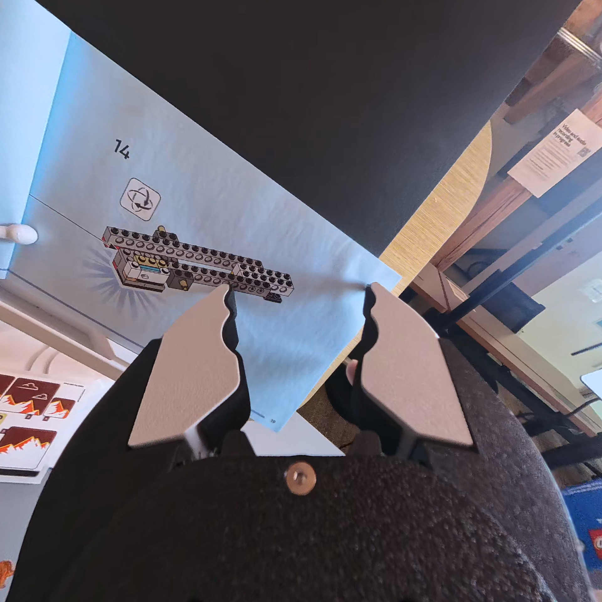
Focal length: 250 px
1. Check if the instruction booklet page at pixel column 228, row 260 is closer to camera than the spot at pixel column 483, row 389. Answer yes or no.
no
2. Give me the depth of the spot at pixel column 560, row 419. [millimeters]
1303mm from the camera.
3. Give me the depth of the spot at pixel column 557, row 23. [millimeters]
106mm, roughly.
